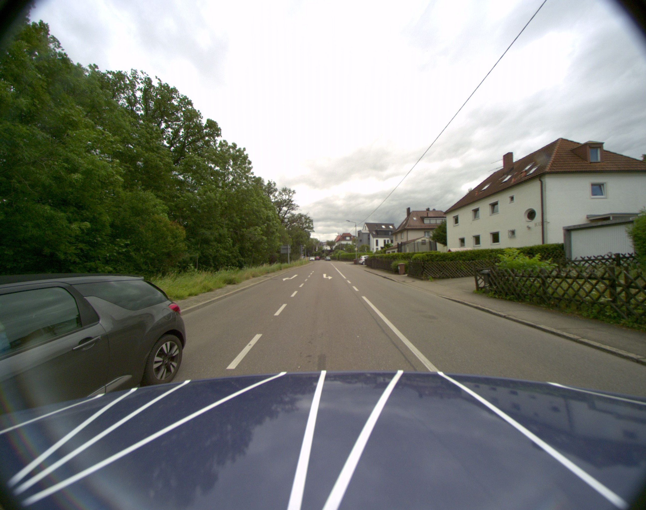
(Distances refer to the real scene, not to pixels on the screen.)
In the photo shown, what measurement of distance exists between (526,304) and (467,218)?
72.4 ft

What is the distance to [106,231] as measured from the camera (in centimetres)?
1064

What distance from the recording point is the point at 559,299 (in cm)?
593

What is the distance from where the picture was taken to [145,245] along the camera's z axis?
12.8m

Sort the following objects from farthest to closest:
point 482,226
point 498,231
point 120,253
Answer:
point 482,226 > point 498,231 > point 120,253

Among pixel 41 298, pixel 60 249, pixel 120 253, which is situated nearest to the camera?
pixel 41 298

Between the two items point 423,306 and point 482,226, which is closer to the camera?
point 423,306

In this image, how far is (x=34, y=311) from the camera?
177 centimetres

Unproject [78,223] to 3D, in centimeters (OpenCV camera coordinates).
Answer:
(-1102, -151, 1015)

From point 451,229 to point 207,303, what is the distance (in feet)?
96.2

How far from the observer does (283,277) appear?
63.8 feet

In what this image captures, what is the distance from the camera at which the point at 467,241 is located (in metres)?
25.5

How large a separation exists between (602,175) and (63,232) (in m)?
30.5

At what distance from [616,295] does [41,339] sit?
901 cm

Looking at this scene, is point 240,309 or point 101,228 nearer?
point 240,309

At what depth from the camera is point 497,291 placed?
25.3 feet

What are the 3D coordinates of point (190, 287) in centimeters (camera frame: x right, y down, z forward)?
(-583, 129, 987)

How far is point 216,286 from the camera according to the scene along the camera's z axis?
11.7m

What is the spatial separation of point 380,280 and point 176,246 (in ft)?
44.5

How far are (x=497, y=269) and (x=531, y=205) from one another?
1362cm

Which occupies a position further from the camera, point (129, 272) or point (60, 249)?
point (129, 272)

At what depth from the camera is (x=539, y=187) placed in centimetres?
1692

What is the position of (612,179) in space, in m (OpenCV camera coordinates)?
(20.79, -5.64, 16.35)
